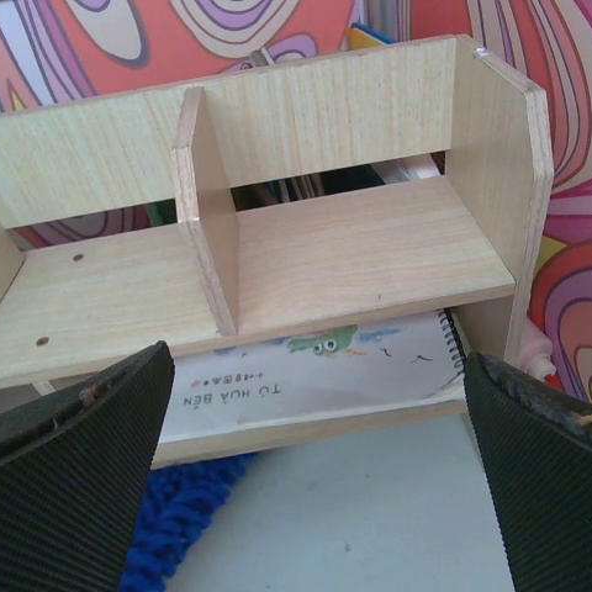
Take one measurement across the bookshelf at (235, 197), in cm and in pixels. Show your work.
Physical size ≈ 18.4 cm
Edge pixels: (228, 75), (245, 342)
Size in the image = sqrt((245 - 228)^2 + (342 - 75)^2) = 268 px
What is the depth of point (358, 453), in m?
0.514
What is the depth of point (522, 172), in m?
0.274
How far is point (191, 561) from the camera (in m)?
0.452
